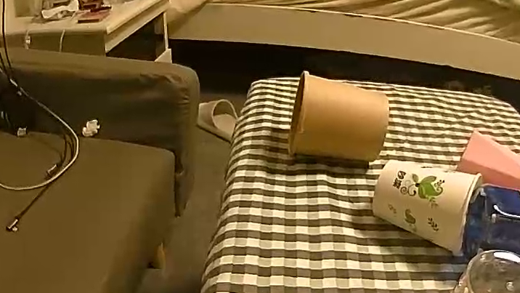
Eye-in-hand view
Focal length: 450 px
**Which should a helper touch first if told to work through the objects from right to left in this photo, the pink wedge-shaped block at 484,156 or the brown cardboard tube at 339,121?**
the pink wedge-shaped block

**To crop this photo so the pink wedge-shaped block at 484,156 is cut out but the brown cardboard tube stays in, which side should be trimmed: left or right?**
right

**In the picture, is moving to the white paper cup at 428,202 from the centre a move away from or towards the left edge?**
away from

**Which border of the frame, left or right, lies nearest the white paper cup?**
right

